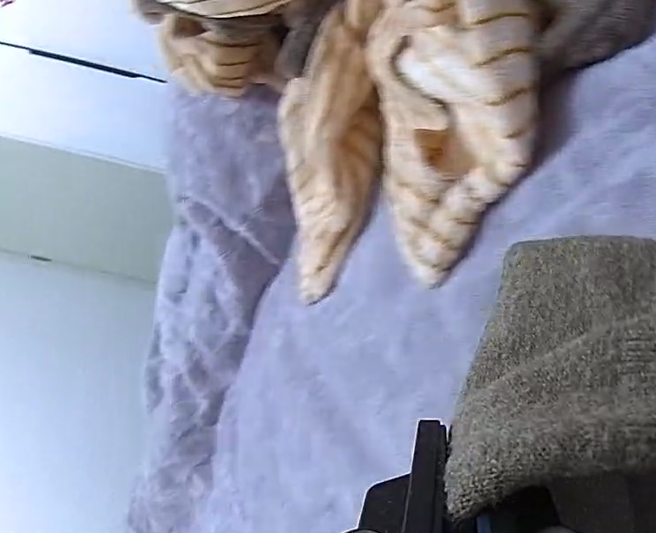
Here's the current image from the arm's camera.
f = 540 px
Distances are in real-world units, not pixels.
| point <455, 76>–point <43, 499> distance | 2096 mm |
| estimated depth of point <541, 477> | 81 mm |
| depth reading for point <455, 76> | 264 mm |
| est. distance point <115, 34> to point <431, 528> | 2020 mm |
